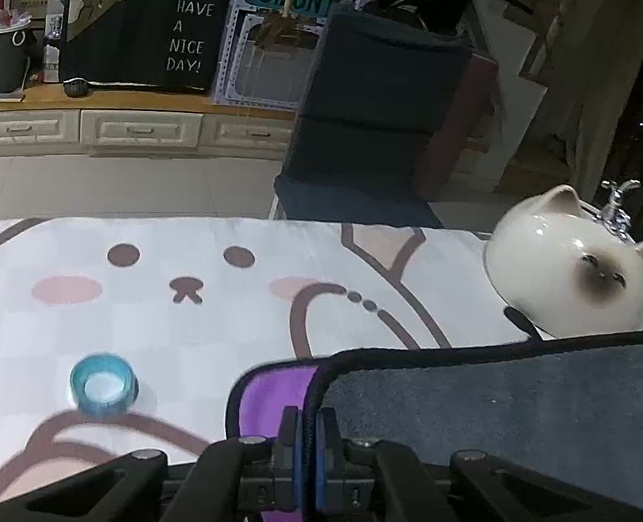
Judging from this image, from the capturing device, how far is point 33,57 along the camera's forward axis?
5.266 feet

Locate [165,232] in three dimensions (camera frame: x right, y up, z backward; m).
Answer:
(-0.123, 0.024, -0.373)

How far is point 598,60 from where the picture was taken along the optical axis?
252.0cm

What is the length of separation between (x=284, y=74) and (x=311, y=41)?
17.3cm

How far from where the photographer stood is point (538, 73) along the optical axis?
7.143 feet

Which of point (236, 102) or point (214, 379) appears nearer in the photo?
point (214, 379)

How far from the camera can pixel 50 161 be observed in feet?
5.470

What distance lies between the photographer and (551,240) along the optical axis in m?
0.401

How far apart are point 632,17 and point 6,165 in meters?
3.376

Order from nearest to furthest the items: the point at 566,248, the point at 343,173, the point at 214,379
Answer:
1. the point at 214,379
2. the point at 566,248
3. the point at 343,173

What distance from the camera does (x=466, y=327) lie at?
391mm

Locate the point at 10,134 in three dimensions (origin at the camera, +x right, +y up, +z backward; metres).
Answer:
(-1.198, 0.522, -1.567)

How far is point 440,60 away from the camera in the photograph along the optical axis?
104.7 cm

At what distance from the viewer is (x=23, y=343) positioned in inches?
10.10

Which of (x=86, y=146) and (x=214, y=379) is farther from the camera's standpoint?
(x=86, y=146)

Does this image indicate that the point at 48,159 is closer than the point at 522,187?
Yes

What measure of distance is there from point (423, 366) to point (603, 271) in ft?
0.907

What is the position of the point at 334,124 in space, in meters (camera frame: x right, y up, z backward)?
(0.029, 0.309, -1.074)

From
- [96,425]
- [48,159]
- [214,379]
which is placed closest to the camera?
[96,425]

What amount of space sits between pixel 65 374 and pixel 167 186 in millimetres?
1583

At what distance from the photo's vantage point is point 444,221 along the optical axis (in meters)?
2.148

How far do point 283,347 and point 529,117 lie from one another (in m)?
2.438

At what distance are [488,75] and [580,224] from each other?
168.2 cm
